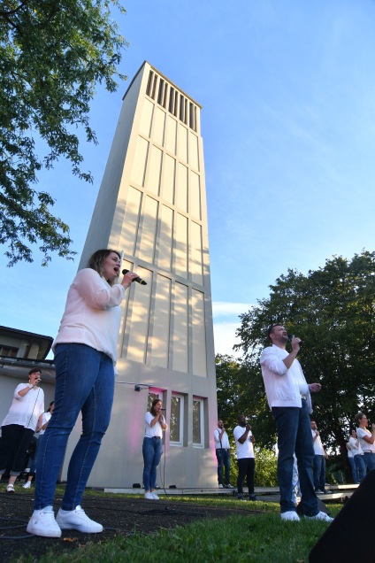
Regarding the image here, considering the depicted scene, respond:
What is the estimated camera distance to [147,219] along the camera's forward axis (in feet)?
55.5

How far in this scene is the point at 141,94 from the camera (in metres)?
19.8

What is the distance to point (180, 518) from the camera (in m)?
3.62

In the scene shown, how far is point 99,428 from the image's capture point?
266 centimetres

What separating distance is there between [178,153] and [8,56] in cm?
1209

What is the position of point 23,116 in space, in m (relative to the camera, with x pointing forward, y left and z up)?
(9.83, 4.15, 4.17)

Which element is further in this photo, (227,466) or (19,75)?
(227,466)

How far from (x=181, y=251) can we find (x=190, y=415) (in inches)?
282

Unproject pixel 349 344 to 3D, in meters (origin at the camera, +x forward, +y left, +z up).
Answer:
(19.08, -7.96, -3.10)

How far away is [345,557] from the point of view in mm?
1337

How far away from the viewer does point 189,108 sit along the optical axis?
74.6 feet

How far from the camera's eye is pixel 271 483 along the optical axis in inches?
1542

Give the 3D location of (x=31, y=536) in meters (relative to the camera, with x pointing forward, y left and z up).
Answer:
(2.14, 0.86, -1.40)

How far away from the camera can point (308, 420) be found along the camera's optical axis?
4.01 metres

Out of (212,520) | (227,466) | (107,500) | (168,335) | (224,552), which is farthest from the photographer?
(168,335)

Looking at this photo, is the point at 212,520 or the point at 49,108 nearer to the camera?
the point at 212,520

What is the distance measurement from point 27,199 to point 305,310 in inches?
650

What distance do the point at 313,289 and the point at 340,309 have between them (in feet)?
8.31

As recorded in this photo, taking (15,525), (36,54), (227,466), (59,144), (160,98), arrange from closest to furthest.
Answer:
1. (15,525)
2. (36,54)
3. (59,144)
4. (227,466)
5. (160,98)

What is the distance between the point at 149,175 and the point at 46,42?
983 centimetres

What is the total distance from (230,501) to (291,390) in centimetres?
430

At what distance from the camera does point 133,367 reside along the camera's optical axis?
13.8m
